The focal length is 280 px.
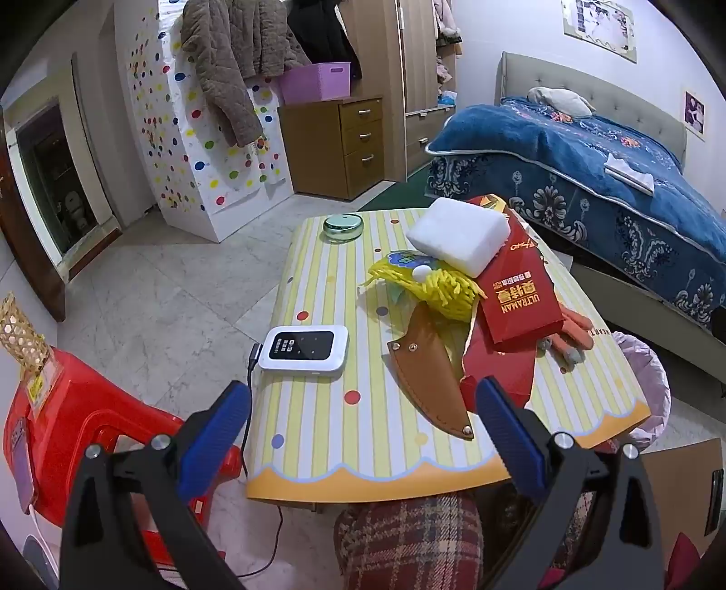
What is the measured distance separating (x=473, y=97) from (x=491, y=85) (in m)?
0.232

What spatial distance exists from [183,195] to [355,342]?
4.952ft

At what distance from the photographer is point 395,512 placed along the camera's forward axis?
0.191m

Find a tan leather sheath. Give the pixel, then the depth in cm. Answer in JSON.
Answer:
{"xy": [427, 377], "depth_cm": 25.3}

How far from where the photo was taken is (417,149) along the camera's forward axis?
163.0cm

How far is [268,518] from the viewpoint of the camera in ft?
1.688

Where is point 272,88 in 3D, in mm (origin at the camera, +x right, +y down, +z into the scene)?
(-505, -1225, 1156)

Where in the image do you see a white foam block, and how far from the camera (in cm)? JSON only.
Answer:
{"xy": [458, 234], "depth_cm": 25.9}

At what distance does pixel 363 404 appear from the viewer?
0.256 metres

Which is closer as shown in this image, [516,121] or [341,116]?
[516,121]

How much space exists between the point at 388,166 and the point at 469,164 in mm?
1154

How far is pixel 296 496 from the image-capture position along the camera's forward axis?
7.68 inches

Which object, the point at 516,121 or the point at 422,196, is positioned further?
the point at 422,196

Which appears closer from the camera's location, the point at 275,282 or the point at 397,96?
the point at 275,282

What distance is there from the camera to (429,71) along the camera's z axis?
4.489 feet

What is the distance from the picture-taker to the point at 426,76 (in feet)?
4.493

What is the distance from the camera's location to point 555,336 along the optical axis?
27.2 centimetres

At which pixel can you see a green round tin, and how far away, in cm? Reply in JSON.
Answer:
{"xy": [343, 225], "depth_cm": 44.7}

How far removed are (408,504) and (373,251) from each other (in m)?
0.349

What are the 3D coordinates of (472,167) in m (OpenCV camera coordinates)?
(0.275, -0.350, 0.599)
